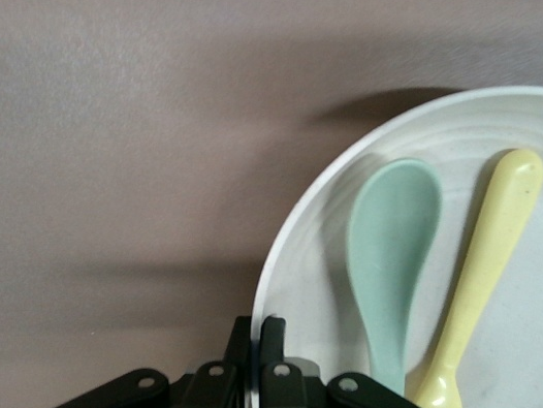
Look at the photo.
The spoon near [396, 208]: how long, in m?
0.087

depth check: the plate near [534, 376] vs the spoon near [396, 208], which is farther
plate

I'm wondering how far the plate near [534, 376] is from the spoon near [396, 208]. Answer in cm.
12.4

